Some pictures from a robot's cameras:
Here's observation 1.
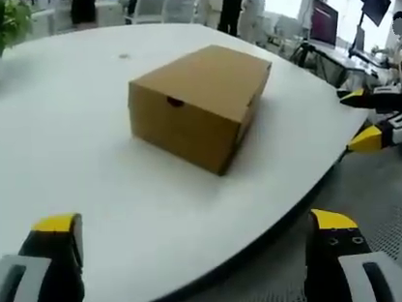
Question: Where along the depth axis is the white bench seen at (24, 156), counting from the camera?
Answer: 230 mm

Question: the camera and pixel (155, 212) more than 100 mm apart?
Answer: yep

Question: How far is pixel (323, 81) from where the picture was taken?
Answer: 711 mm

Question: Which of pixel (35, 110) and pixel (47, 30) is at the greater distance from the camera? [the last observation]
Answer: pixel (47, 30)

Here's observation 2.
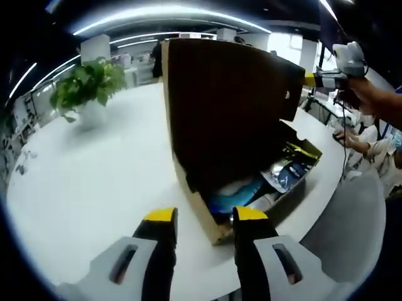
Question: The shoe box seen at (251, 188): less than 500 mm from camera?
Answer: yep

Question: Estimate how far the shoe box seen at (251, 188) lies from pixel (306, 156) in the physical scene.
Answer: 150 mm

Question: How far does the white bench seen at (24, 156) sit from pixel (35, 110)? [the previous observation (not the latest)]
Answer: 134 mm

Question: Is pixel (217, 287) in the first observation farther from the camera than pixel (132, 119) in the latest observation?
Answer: nope

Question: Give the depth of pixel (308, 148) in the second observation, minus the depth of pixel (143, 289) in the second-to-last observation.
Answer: 90 mm

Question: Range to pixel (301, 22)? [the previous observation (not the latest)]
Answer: 3635 mm

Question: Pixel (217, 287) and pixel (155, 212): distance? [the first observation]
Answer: 110 mm

